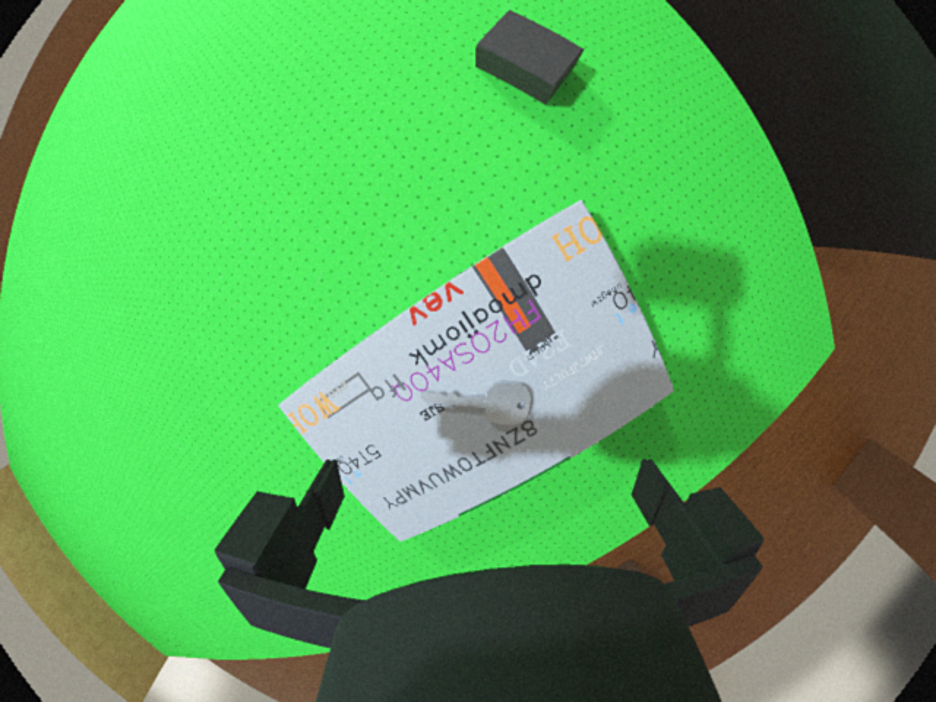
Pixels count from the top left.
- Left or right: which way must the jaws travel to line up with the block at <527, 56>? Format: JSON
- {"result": "right"}
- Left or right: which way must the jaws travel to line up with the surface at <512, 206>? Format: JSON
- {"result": "right"}
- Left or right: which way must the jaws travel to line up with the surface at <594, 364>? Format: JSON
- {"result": "right"}
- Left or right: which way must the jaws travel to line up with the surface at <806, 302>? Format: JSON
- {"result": "right"}
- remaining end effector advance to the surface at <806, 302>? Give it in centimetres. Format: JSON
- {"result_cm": 9.7}
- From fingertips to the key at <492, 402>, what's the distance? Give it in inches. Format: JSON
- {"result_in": 2.2}
